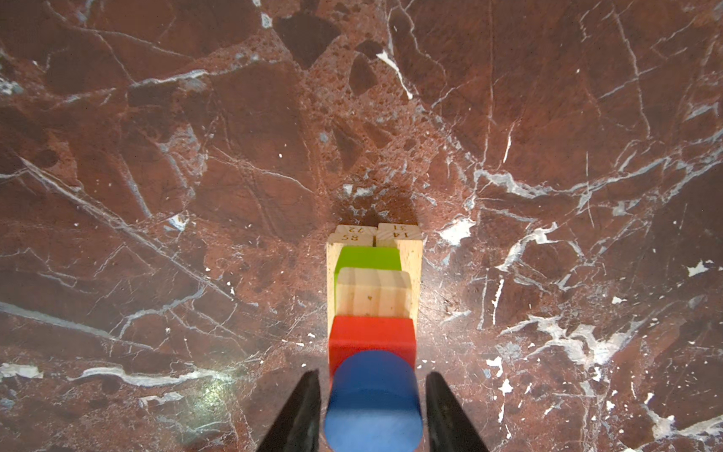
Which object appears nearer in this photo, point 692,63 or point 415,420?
point 415,420

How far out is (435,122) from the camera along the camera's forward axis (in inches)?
6.16

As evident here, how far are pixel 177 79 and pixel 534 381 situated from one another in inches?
11.57

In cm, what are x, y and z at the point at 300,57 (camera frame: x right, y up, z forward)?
(-3.2, 8.3, 15.2)

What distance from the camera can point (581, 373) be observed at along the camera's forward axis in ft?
0.652

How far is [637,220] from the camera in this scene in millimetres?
164

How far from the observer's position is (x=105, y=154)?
17.5cm

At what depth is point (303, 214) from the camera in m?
0.177

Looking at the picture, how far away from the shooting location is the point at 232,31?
0.151m

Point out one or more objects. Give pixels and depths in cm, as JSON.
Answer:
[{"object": "red wooden cube", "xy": [370, 335], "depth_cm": 9.9}, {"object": "blue wooden disc", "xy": [373, 410], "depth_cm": 8.3}]

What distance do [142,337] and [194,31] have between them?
0.193 metres

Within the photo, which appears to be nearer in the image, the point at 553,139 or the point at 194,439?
the point at 553,139

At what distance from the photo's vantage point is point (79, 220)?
189 millimetres

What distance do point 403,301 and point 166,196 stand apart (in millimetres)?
158

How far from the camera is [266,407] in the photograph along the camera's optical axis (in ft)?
0.741

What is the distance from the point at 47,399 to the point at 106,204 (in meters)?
0.174

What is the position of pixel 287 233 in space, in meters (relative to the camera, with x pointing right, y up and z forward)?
(-0.046, -0.005, 0.182)
